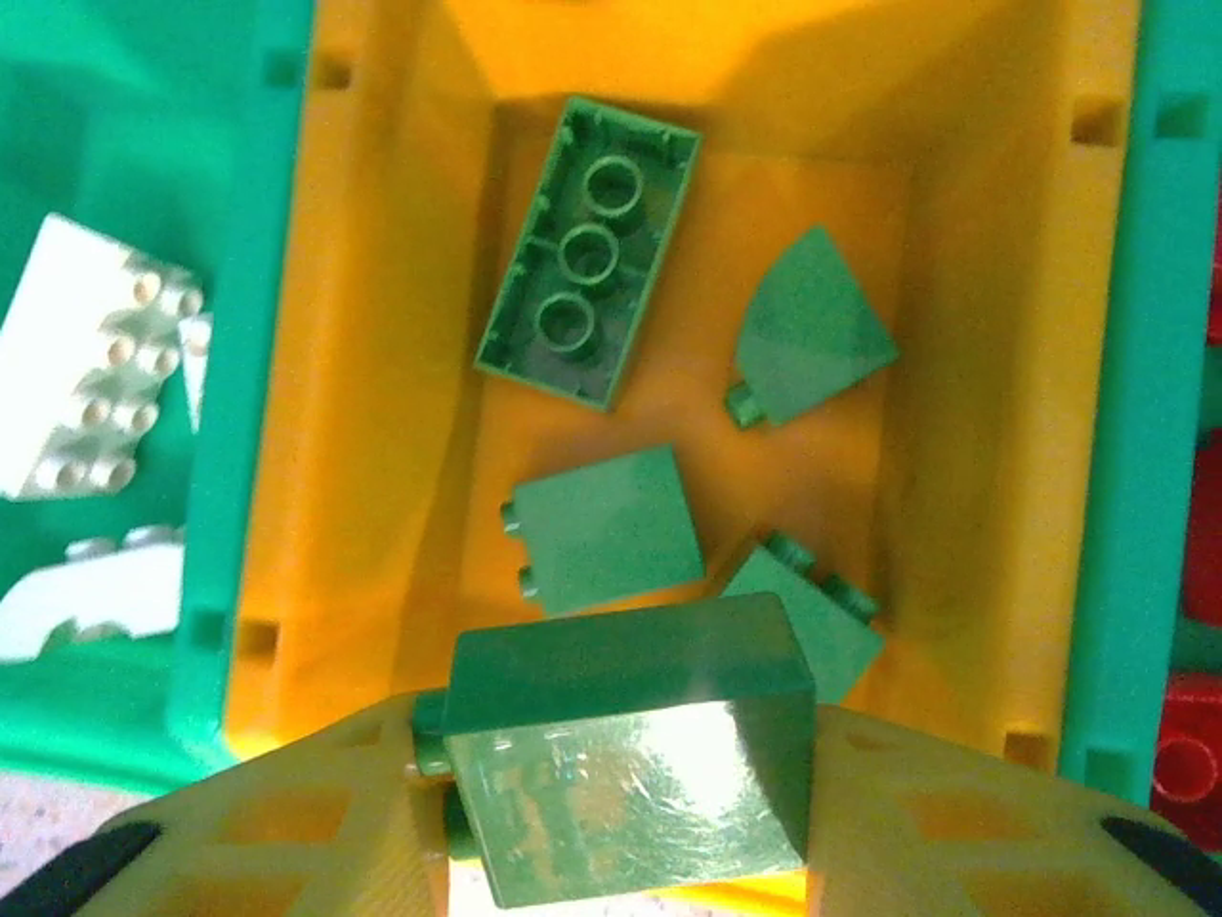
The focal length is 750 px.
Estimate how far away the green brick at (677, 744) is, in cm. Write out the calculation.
Real size ≈ 3.7 cm
Opposite edges: (454, 774), (814, 727)
Apparent size = sqrt((814 - 454)^2 + (774 - 727)^2) = 363 px
Distance from the camera = focal length * real size / apparent size = 750 * 3.7 / 363 = 7.6 cm
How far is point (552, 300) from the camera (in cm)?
16.5
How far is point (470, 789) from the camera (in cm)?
7.7
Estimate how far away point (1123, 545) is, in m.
0.100
